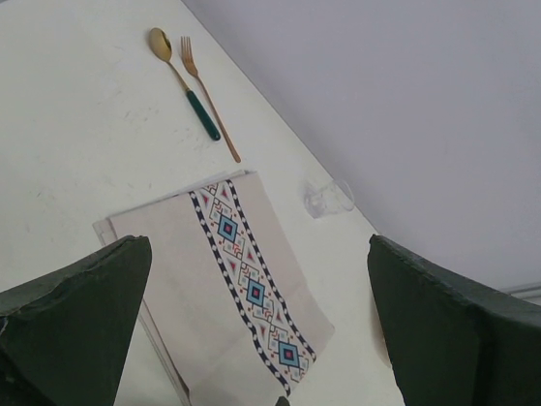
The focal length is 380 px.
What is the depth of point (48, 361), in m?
0.081
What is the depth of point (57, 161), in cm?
38.6
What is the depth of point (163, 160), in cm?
49.3
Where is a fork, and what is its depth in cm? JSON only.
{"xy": [185, 41], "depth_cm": 60.5}
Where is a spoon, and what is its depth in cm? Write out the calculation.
Location: (160, 44)
Opposite edges: (151, 30), (214, 140)
Size in pixels = √((214 − 151)² + (140 − 30)²) = 127 px
Real size ≈ 18.1 cm
Distance = focal length × real size / size in pixels = 380 × 18.1 / 127 = 54.2 cm
